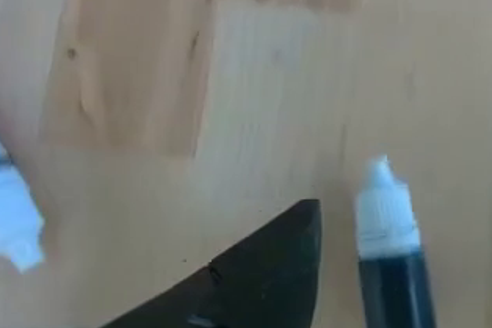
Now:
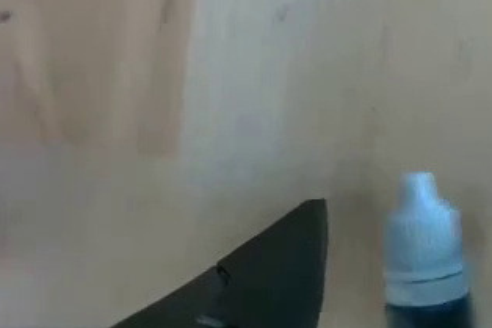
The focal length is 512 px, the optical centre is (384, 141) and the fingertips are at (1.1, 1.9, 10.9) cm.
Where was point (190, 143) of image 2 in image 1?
[206, 151]
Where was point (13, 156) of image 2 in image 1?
[71, 156]
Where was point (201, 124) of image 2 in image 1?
[214, 137]
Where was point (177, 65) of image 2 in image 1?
[199, 91]
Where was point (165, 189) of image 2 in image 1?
[185, 185]
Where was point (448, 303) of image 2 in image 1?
[406, 257]
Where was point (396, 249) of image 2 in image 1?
[363, 217]
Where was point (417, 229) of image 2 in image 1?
[379, 201]
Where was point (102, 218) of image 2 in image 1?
[138, 205]
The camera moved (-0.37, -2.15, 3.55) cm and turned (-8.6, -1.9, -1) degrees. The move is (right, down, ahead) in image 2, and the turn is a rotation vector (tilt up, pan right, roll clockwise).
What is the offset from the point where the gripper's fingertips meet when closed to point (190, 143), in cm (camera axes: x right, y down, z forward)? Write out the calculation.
In image 1: (206, 151)
Lens distortion: small
Corrected for the turn = (206, 151) rotated by (8.6, 1.9, 1) degrees = (224, 71)
Shift in y = 71 - 143 = -72 px
Pixels from centre = 71 - 141 = -70 px
Depth = (focal length · move down - pixels from centre · move ahead) / shift = (512 · (-2.15) - (-70) · 3.55) / (-72) = (-1100.8 - (-248.5)) / (-72) = -852.3 / (-72) = 11.8 cm
Right of the camera = (x - centre x) · depth / focal length = (190 - 384) · 11.8 / 512 = -4.5 cm
Down from the camera = (y - centre y) · depth / focal length = (143 - 141) · 11.8 / 512 = 0.0 cm
Offset = (right, down, depth) - fingertips = (-4.5, 0.0, 11.8) - (1.1, 1.9, 10.9) = (-5.6, -1.9, 0.9) cm
Between the fingers? no
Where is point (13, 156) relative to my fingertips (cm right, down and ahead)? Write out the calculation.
In image 1: (71, 156)
Lens distortion: small
Corrected for the turn = (71, 156) rotated by (8.6, 1.9, 1) degrees = (92, 74)
Shift in y = 74 - 156 = -82 px
Pixels from centre = 74 - 141 = -67 px
Depth = (focal length · move down - pixels from centre · move ahead) / shift = (512 · (-2.15) - (-67) · 3.55) / (-82) = (-1100.8 - (-237.85)) / (-82) = -862.95 / (-82) = 10.5 cm
Right of the camera = (x - centre x) · depth / focal length = (13 - 384) · 10.5 / 512 = -7.6 cm
Down from the camera = (y - centre y) · depth / focal length = (156 - 141) · 10.5 / 512 = 0.3 cm
Offset = (right, down, depth) - fingertips = (-7.6, 0.3, 10.5) - (1.1, 1.9, 10.9) = (-8.7, -1.6, -0.4) cm
Between the fingers? no
